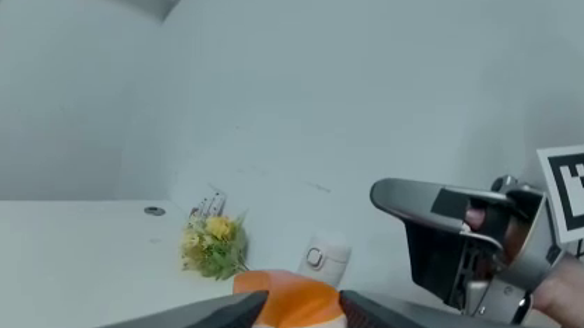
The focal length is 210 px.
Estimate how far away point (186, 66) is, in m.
0.663
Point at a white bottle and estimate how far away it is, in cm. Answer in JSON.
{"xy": [327, 253], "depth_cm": 25.9}
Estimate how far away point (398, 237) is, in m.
0.334
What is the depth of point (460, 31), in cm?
27.6
